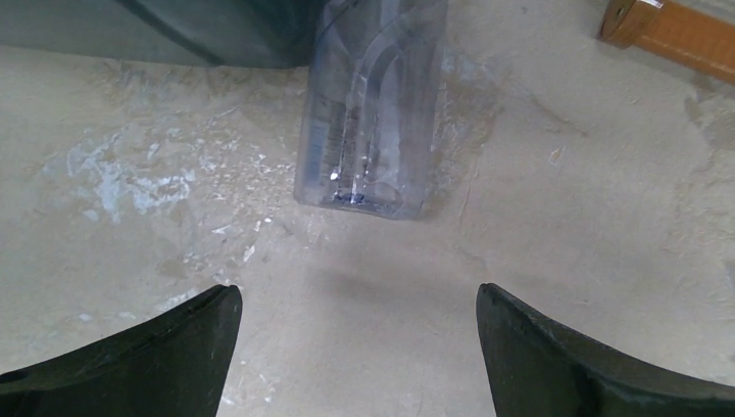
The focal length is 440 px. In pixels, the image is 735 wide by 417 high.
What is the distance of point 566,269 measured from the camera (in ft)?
0.69

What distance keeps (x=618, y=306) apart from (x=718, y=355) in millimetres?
52

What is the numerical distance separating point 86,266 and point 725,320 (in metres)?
0.32

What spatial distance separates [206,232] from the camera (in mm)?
224

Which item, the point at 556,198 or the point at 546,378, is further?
the point at 556,198

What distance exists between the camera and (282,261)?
0.22 meters

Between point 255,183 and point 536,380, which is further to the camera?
point 255,183

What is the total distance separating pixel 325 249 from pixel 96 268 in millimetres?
120

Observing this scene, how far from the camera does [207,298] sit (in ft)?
0.41

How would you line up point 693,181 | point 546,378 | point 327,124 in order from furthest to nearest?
point 693,181, point 327,124, point 546,378

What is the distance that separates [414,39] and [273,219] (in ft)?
0.35

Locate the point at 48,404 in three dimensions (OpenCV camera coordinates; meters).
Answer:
(-0.046, 0.028, 0.063)

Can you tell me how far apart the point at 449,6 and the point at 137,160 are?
0.576ft

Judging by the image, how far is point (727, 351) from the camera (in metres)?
0.20

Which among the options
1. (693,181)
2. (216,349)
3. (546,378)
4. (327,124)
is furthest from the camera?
(693,181)

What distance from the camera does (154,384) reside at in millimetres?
92

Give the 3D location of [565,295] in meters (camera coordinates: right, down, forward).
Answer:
(0.096, 0.042, 0.209)

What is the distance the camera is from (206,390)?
0.12m

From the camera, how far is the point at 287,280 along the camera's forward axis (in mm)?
220

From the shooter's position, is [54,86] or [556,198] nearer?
[556,198]

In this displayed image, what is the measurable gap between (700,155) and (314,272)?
0.20 m

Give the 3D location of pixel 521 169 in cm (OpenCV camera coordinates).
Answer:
(7.5, -1.9, 21.2)

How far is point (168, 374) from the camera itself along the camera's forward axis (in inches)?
3.86
